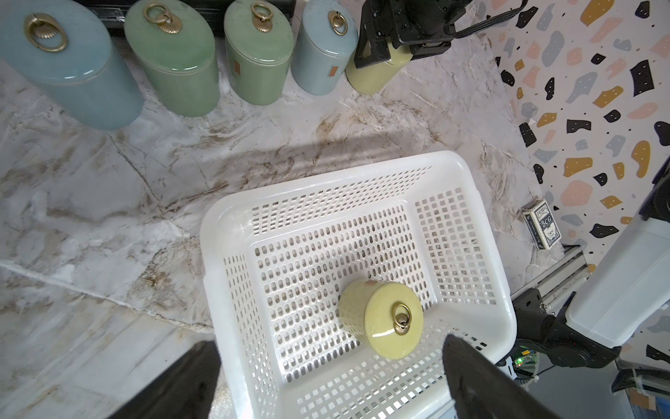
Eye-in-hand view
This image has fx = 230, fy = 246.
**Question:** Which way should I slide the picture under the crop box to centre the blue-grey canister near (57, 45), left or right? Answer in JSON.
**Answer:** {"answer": "right"}

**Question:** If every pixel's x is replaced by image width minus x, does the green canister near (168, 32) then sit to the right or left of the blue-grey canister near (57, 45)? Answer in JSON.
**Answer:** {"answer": "left"}

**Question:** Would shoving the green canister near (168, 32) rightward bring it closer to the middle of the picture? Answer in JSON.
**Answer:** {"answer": "yes"}

